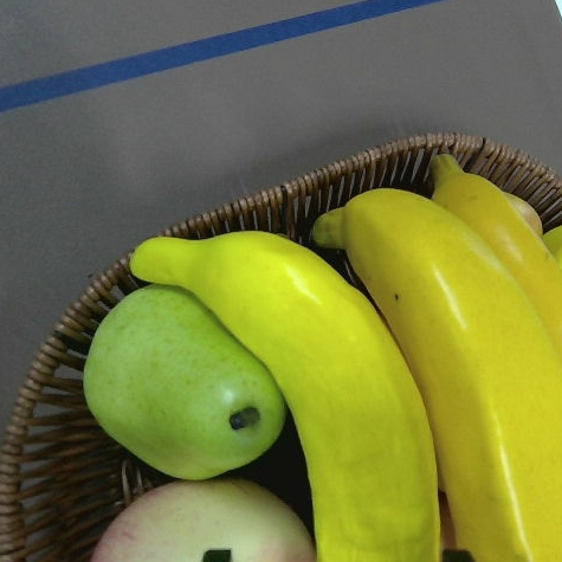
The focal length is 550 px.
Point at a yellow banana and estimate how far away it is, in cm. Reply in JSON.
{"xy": [514, 458], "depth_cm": 14.5}
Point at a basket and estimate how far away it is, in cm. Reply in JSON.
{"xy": [66, 478], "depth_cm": 20.1}
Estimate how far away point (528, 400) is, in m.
0.15
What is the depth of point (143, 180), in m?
0.25
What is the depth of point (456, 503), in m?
0.15
